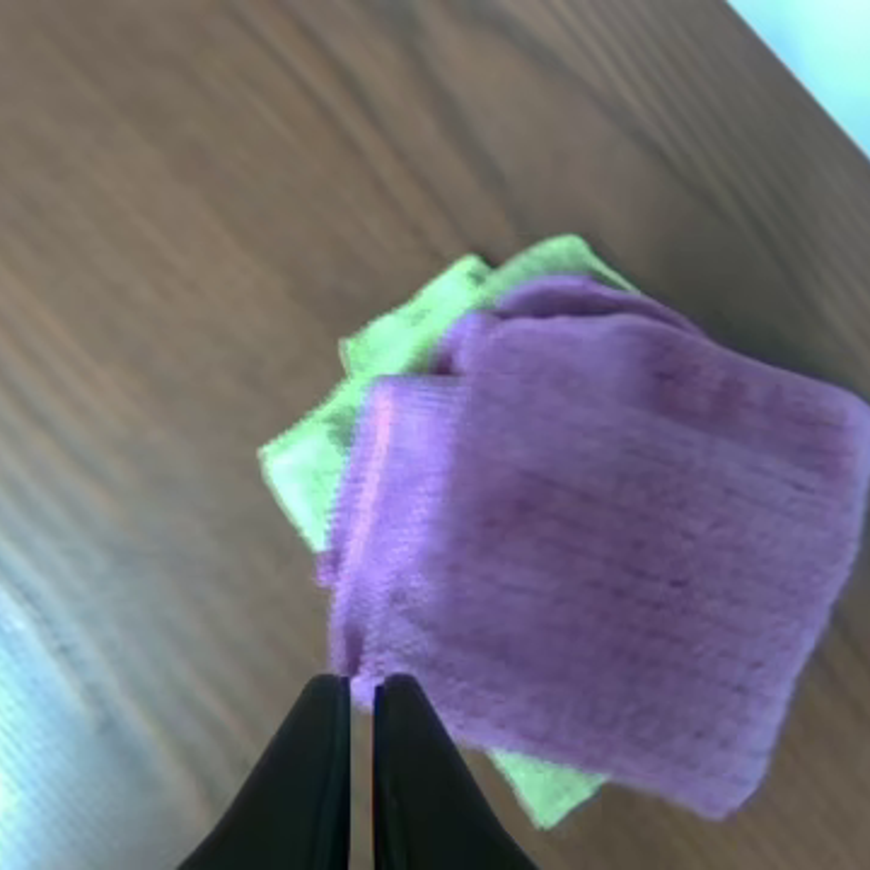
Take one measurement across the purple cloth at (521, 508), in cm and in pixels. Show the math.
True size ≈ 14.0 cm
Opposite edges: (355, 453), (827, 610)
Size in the image = √((827 − 355)² + (610 − 453)²) = 497 px
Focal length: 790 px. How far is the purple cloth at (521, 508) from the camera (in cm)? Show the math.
Depth = focal length × true size / size in the image = 790 × 14.0 / 497 = 22.3 cm
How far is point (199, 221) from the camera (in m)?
0.271
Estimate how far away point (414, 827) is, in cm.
6.0
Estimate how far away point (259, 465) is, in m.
0.266
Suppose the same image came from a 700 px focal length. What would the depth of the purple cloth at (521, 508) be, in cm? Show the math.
Depth = focal length × true size / size in the image = 700 × 14.0 / 497 = 19.7 cm
